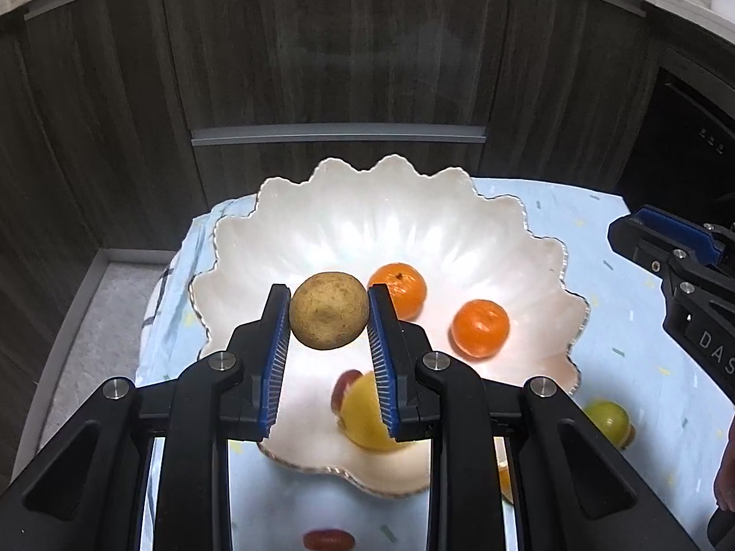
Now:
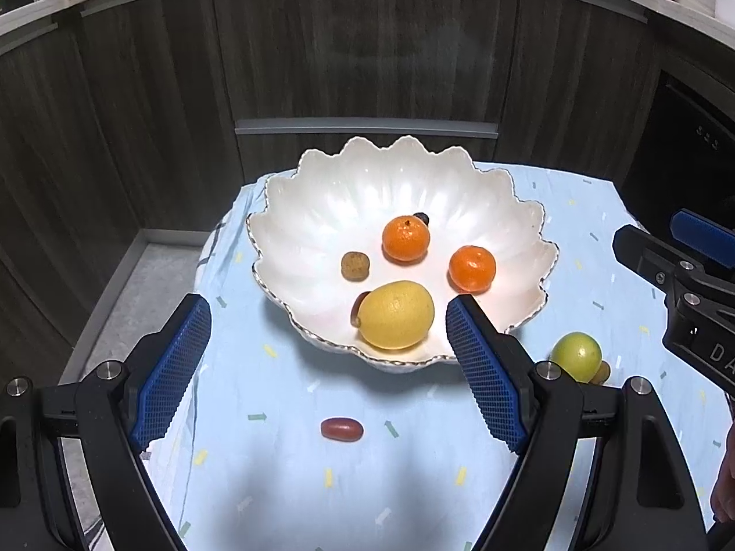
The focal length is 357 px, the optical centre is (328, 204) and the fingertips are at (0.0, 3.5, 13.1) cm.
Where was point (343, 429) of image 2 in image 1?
[330, 543]
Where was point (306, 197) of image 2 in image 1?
[269, 240]
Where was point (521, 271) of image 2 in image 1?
[540, 329]
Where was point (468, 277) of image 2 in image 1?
[476, 342]
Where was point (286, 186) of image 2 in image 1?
[241, 229]
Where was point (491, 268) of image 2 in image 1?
[504, 329]
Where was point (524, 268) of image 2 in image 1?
[544, 326]
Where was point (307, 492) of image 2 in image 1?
out of view
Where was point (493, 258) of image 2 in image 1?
[506, 315]
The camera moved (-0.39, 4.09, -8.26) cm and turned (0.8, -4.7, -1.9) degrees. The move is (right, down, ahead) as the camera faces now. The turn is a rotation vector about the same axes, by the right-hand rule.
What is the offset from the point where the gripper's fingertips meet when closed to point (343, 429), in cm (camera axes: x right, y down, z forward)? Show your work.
In image 1: (330, 543)
Lens distortion: too large to triangulate
Estimated depth ≈ 21.8 cm
Right of the camera ≈ 1.1 cm
Down from the camera ≈ 16.1 cm
Offset = (right, down, depth) − fingertips = (1.1, 16.1, 21.8) − (0.0, 3.5, 13.1) = (1.1, 12.6, 8.7) cm
Would closing now pinch that exact spot? no
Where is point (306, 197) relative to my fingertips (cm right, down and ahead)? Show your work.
In image 1: (269, 240)
Lens distortion: small
Corrected for the turn = (269, 240) rotated by (-0.8, 4.7, 1.9) degrees = (297, 243)
Shift in y = 243 − 197 = 46 px
Pixels from centre = 243 − 204 = 39 px
Depth = (focal length × move down − pixels from centre × move ahead) / shift = (357 × 4.09 − 39 × (-8.26)) / 46 = (1460.13 − (-322.14)) / 46 = 1782.27 / 46 = 38.7 cm
Right of the camera = (x − centre x) × depth / focal length = (306 − 328) × 38.7 / 357 = -2.4 cm
Down from the camera = (y − centre y) × depth / focal length = (197 − 204) × 38.7 / 357 = -0.8 cm
Offset = (right, down, depth) − fingertips = (-2.4, -0.8, 38.7) − (0.0, 3.5, 13.1) = (-2.4, -4.3, 25.6) cm
Would closing now pinch that exact spot? no
